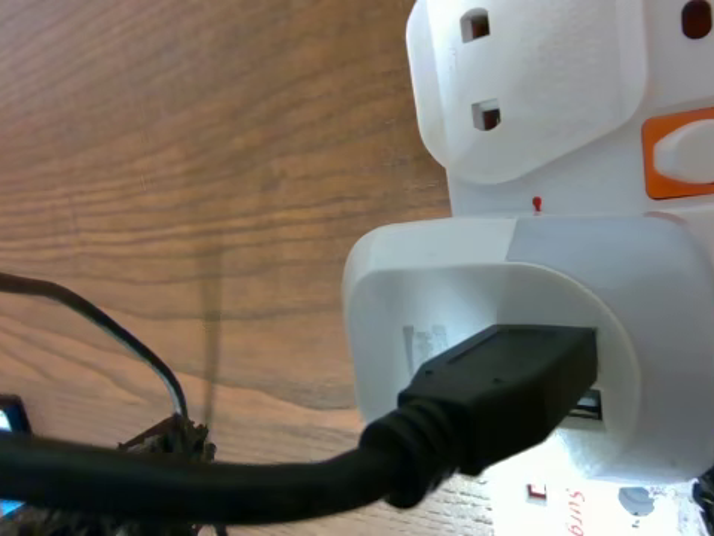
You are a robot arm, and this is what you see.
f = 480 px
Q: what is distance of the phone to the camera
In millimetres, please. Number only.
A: 323
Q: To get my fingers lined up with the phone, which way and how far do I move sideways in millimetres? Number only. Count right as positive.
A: -285
